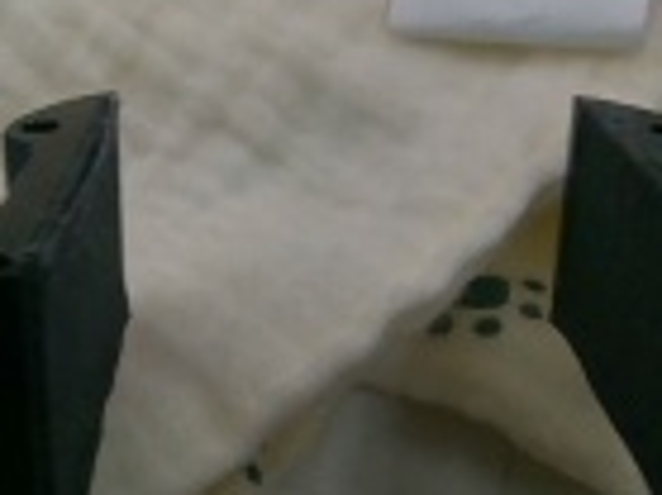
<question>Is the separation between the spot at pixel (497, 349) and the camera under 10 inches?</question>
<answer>yes</answer>
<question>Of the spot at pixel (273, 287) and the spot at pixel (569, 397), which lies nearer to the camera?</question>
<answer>the spot at pixel (273, 287)</answer>
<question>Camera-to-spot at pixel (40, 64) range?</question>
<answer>4.8 inches</answer>
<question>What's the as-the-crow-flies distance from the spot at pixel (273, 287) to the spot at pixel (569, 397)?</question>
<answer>1.7 inches</answer>
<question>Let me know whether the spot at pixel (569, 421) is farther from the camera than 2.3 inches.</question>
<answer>yes</answer>
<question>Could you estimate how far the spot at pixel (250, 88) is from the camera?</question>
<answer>4.7 inches</answer>
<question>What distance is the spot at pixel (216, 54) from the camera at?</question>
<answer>4.8 inches</answer>
